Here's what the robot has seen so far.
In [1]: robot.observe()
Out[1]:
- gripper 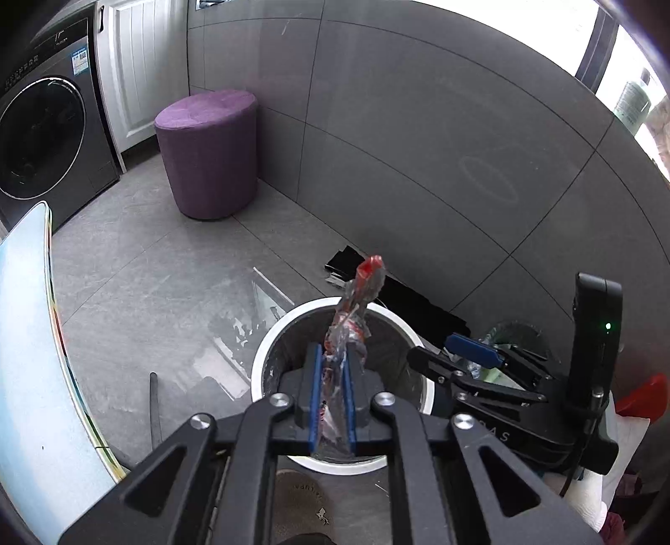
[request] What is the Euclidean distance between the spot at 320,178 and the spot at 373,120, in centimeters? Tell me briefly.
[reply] They're about 25.7 cm apart.
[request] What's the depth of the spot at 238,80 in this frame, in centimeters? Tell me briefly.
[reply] I'd say 60.7 cm.
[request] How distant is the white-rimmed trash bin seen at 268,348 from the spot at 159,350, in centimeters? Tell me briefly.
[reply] Looks like 40.5 cm.
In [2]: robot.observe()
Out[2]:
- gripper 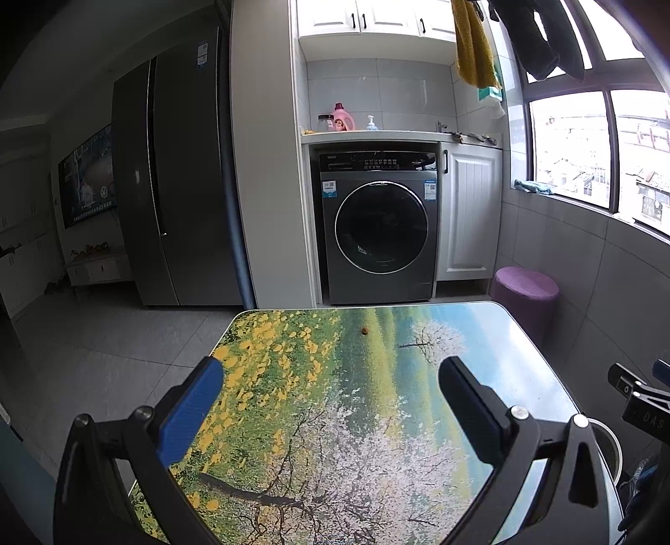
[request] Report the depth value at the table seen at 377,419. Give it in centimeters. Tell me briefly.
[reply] The depth is 28.0 cm.
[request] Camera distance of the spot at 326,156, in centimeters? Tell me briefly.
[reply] 114.7 cm, roughly.
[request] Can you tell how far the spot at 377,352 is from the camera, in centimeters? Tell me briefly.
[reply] Roughly 39.7 cm from the viewpoint.
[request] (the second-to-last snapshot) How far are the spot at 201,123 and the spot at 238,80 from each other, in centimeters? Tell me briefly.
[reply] That's roughly 30.6 cm.
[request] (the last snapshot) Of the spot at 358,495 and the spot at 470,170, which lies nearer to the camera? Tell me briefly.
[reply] It's the spot at 358,495.
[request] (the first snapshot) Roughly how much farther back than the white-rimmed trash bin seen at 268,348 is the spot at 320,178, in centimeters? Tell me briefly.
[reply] I'd say 37.5 cm.
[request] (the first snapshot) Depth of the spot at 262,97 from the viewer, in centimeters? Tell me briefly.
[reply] 60.7 cm.
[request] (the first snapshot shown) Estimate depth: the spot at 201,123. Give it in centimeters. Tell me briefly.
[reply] About 47.4 cm.
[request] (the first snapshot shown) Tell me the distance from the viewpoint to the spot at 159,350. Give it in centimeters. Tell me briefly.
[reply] It's 51.7 cm away.
